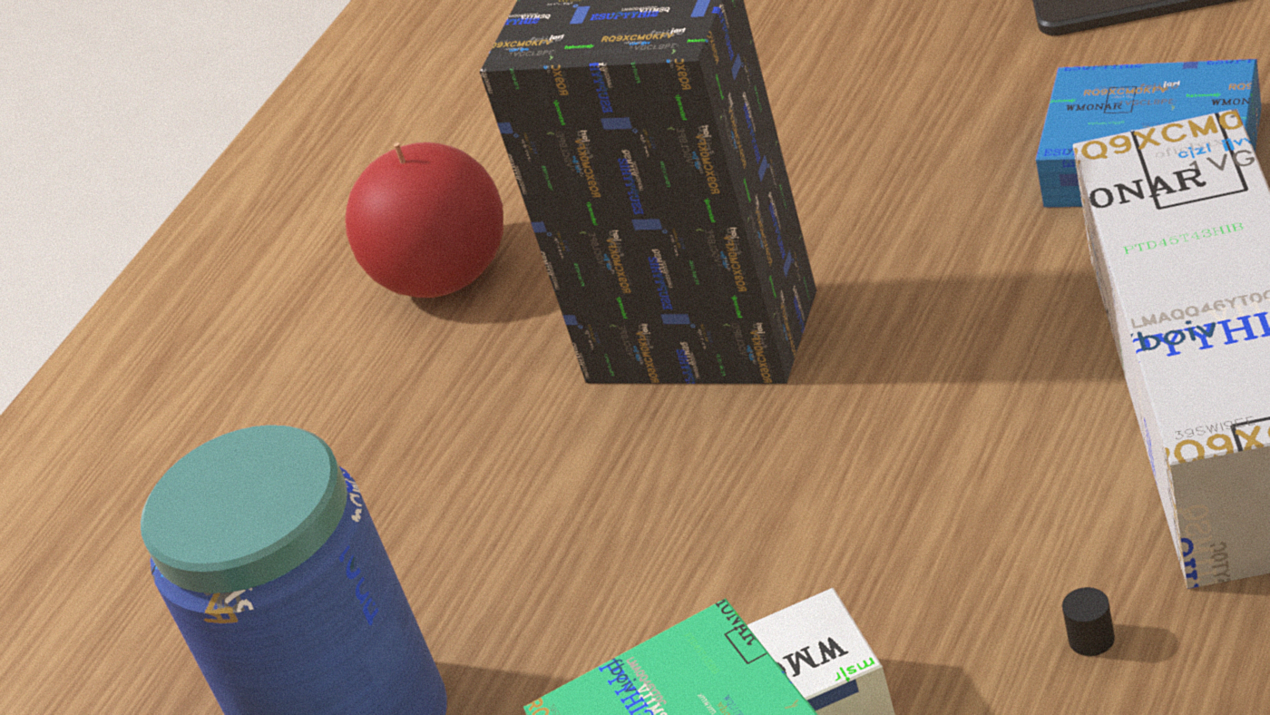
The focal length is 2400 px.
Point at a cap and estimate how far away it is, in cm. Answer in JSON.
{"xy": [1089, 621], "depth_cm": 86.7}
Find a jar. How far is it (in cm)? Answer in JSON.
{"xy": [285, 582], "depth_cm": 84.0}
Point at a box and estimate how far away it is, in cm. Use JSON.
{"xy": [654, 187], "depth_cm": 97.8}
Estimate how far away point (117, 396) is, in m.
1.15
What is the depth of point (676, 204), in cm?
98.1
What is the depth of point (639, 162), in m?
0.97
